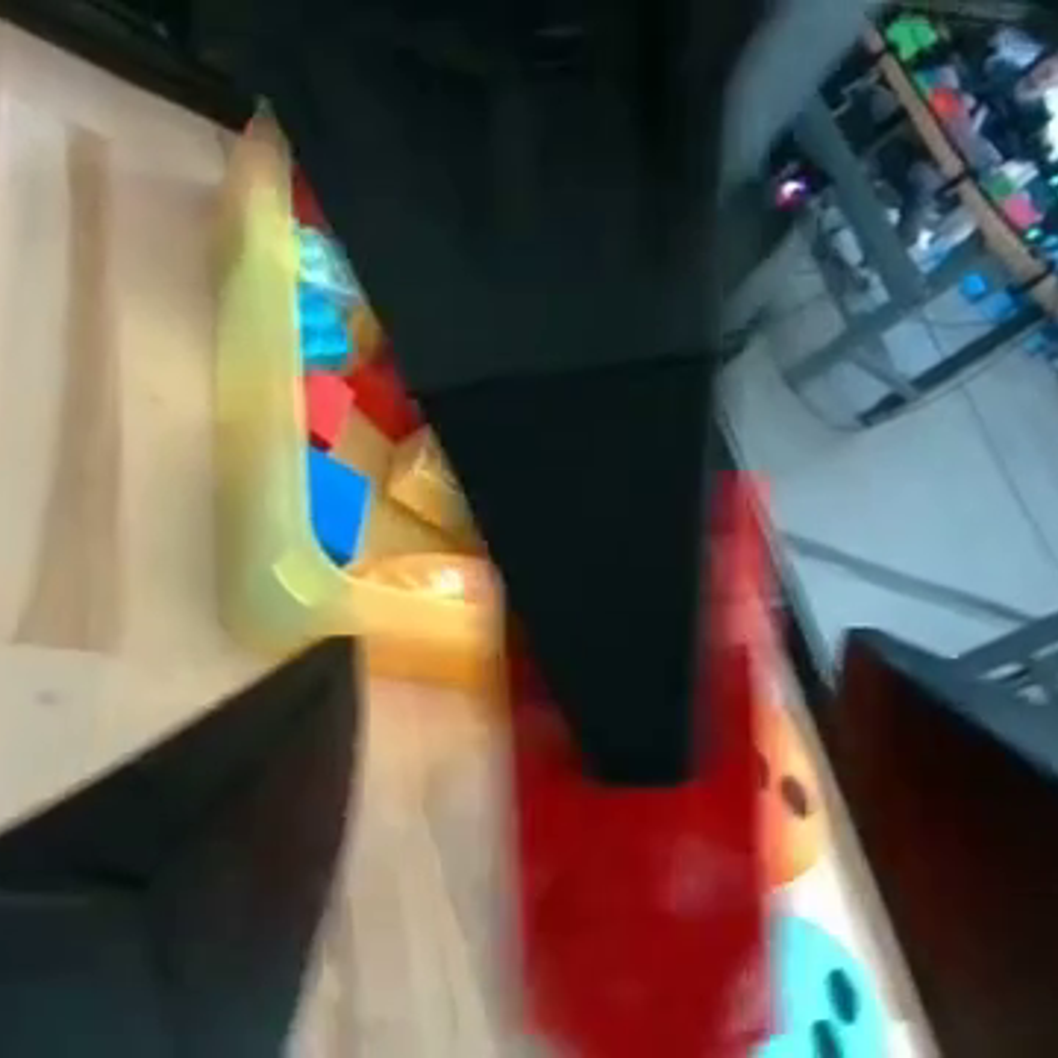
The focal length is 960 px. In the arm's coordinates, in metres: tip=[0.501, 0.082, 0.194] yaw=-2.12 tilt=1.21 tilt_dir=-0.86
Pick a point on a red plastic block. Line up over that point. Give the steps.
Red plastic block: at (330, 392)
Spot straight below the gripper: (47, 1046)
Gap right in the image ≈ 0.022 m
Gap up in the image ≈ 0.226 m
Image right, in the arm's axes = (cos(yaw), sin(yaw)) = (cos(-2.12), sin(-2.12)) = (-0.522, -0.853)
Image up, in the arm's axes = (-sin(yaw), cos(yaw)) = (0.853, -0.522)
Move = gap right * image right + gap up * image up = 0.022 * (-0.522, -0.853) + 0.226 * (0.853, -0.522) = (0.181, -0.137) m
New position = tip + move = (0.501, 0.082) + (0.181, -0.137) = (0.682, -0.055) m
Distance to move = sqrt(0.181^2 + (-0.137)^2) = 0.227 m
Already lined up (within 0.02 m)? 0.227 >= 0.02, so no
